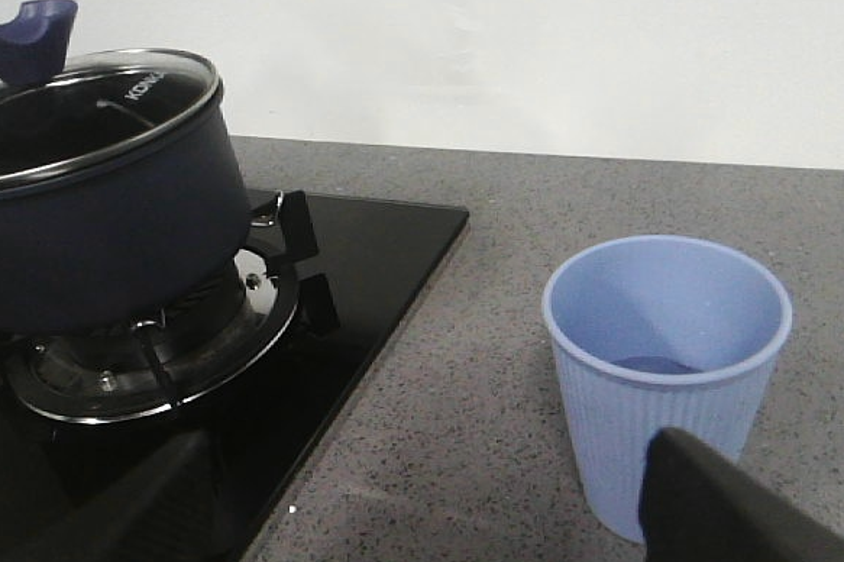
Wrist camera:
**Sideways, where's the light blue ribbed cup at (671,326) compared to the fingertips? (Unit: cm)**
10.1cm to the right

**What's the left-right separation from the fingertips to the pot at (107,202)? (Unit: cm)**
14.3cm to the left

